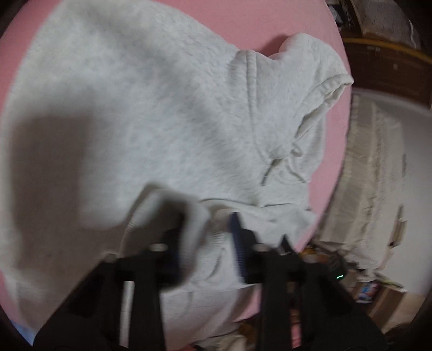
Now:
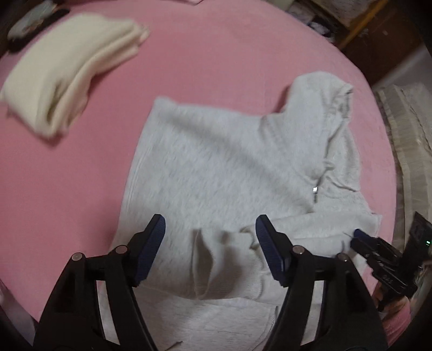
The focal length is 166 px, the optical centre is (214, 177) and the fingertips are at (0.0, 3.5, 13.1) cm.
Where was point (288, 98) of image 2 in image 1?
[288, 48]
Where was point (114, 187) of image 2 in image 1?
out of view
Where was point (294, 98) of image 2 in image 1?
[295, 51]
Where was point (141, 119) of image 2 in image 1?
out of view
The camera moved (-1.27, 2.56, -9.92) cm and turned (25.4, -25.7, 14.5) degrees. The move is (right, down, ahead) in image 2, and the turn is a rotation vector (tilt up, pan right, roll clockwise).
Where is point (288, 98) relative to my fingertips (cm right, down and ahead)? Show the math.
Same point in image 1: (288, 48)
Lens distortion: too large to triangulate
Depth by eye ≈ 24.8 cm
Right of the camera ≈ 13.1 cm
Down from the camera ≈ -13.8 cm
From the fingertips = (right, down, depth) − fingertips = (13.1, -13.8, 24.8) − (0.0, 3.5, 13.1) = (13.1, -17.3, 11.7) cm
Is that point where the fingertips would close? no
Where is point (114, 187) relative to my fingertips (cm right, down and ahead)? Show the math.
Same point in image 1: out of view, so can't triangulate
Depth by eye ≈ 18.7 cm
Right of the camera ≈ -13.0 cm
Down from the camera ≈ 1.3 cm
From the fingertips = (right, down, depth) − fingertips = (-13.0, 1.3, 18.7) − (0.0, 3.5, 13.1) = (-13.0, -2.2, 5.6) cm
Is that point where the fingertips would close? no
